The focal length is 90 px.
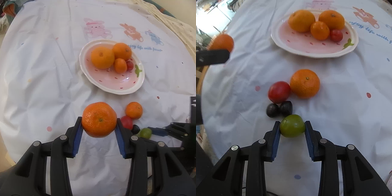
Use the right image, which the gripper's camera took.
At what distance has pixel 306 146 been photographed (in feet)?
0.39

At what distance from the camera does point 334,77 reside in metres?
0.14

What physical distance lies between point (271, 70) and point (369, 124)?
0.19m

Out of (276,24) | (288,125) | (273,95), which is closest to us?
(288,125)

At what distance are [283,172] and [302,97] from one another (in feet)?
0.40

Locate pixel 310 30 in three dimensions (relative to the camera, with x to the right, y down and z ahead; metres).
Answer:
(0.037, -0.153, 0.168)

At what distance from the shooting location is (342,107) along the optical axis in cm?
12.5

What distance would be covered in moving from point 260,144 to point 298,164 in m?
0.08

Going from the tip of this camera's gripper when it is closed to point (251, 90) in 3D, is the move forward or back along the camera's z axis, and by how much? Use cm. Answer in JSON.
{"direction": "forward", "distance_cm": 2.9}

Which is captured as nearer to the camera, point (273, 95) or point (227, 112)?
point (273, 95)

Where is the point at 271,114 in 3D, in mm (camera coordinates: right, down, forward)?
(-33, 24, 131)

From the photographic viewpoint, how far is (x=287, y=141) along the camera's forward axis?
124 millimetres

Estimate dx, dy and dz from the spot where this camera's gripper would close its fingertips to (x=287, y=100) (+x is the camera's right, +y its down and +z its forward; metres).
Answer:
(-0.010, -0.036, 0.017)

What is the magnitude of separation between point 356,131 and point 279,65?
170 millimetres

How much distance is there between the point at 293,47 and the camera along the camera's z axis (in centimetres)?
16.7

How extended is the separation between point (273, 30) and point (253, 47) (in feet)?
0.21

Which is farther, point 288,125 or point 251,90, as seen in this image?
point 251,90

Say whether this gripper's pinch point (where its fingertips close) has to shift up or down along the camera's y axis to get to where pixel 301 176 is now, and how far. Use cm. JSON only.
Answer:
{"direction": "down", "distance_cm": 8.0}

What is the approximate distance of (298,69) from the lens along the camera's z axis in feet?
0.52

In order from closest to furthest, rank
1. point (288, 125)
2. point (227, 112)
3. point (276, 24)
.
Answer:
point (288, 125) → point (227, 112) → point (276, 24)

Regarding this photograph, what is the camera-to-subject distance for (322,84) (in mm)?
142

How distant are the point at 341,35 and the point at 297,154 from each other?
233 millimetres

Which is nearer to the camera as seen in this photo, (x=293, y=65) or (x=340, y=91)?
(x=340, y=91)

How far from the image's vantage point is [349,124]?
113 millimetres

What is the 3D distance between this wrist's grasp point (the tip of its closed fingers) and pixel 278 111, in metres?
0.03

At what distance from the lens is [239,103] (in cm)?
15.4

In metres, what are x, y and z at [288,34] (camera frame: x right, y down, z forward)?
(-0.012, -0.152, 0.185)
